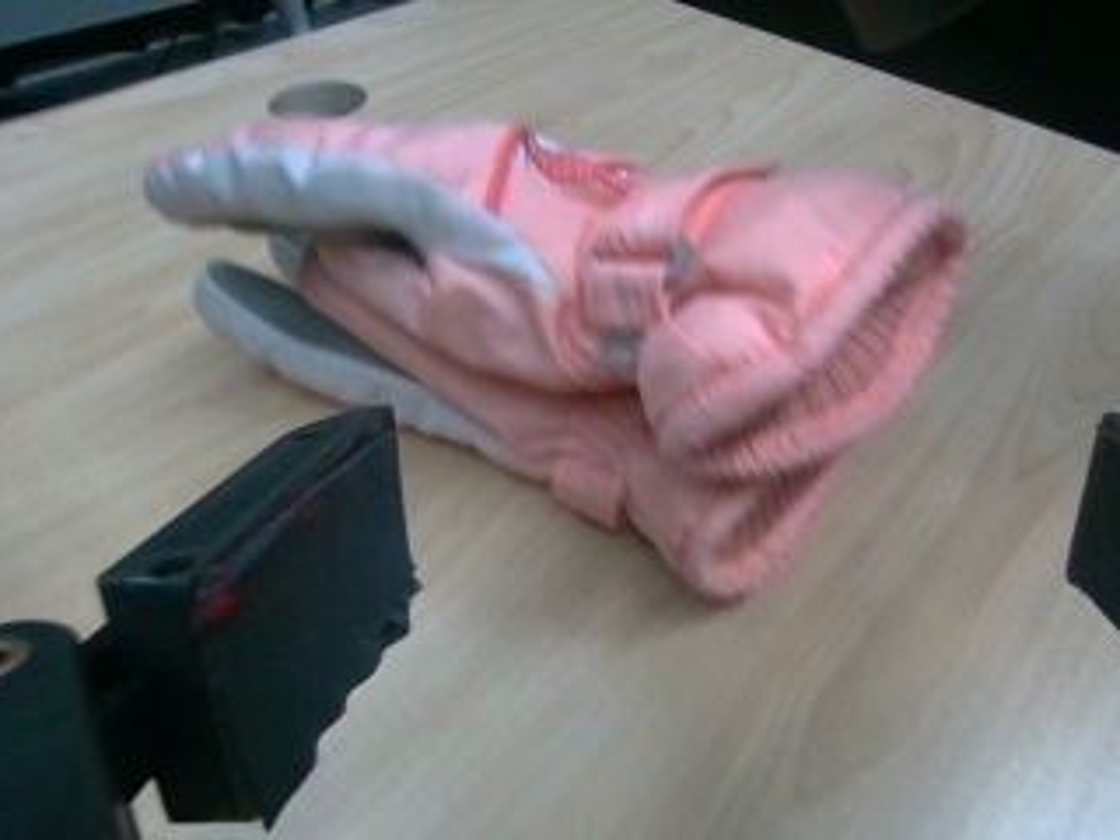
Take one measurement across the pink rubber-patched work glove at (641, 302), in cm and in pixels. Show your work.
Physical size ~ 16.0 cm
Edge pixels: (296, 123), (874, 423)
Apparent size = sqrt((874 - 296)**2 + (423 - 123)**2) = 651 px
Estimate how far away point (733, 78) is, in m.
0.438
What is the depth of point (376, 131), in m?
0.189
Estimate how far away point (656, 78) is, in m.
0.434
